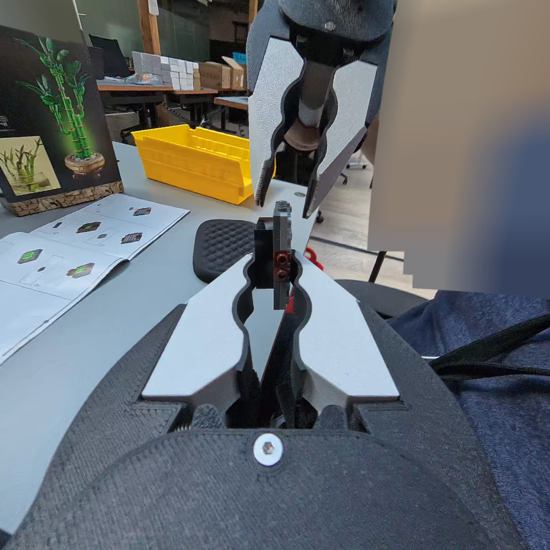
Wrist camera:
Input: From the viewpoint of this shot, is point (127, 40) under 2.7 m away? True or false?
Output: false
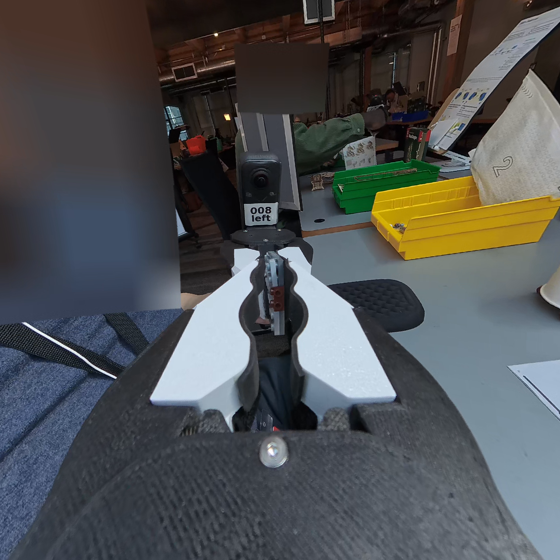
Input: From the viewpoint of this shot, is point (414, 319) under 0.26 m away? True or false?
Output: false
